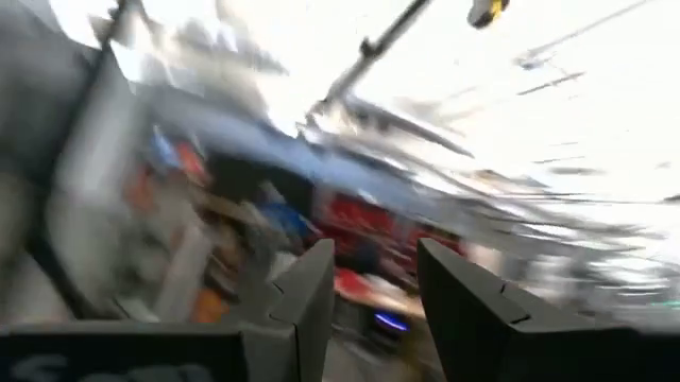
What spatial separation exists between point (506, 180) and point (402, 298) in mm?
2300

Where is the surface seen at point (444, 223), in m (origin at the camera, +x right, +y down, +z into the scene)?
(1.399, 0.410, 4.667)

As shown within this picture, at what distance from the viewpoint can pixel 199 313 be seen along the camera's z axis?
265.3 cm

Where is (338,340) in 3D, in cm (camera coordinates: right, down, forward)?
(-2.6, 124.1, 289.7)

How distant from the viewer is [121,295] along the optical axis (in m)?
2.276

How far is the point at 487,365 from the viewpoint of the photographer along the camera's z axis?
64mm

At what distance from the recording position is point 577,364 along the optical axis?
0.141 feet

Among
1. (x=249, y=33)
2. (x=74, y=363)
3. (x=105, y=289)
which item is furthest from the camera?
(x=249, y=33)

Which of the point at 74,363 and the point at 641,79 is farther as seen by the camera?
the point at 641,79

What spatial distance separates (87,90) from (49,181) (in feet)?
0.504

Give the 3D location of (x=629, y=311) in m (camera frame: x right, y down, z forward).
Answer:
(3.305, 1.358, 3.912)

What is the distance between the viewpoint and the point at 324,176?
4.430 metres

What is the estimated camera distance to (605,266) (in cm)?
397.3

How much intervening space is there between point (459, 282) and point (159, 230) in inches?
104.81

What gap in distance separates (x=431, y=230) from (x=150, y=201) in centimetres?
345.7

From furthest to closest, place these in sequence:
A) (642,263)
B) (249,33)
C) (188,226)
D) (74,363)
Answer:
(642,263) > (249,33) > (188,226) > (74,363)

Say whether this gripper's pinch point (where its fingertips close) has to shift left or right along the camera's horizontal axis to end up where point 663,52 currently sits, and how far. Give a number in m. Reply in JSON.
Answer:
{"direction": "right", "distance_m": 2.195}

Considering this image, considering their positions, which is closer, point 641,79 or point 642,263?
point 641,79

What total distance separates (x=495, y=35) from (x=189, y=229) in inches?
111.53

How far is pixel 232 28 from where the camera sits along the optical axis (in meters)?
3.412

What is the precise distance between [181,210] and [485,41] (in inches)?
107.51

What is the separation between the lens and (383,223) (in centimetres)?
453.1

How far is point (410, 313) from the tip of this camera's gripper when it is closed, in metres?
2.591

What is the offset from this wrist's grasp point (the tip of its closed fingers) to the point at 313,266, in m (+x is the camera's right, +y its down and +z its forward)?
(-0.017, -0.001, -0.027)

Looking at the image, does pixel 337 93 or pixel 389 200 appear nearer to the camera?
pixel 337 93

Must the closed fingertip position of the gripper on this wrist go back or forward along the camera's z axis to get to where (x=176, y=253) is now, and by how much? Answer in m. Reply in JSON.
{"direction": "forward", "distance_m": 2.477}

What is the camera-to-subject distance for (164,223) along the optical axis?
7.907 ft
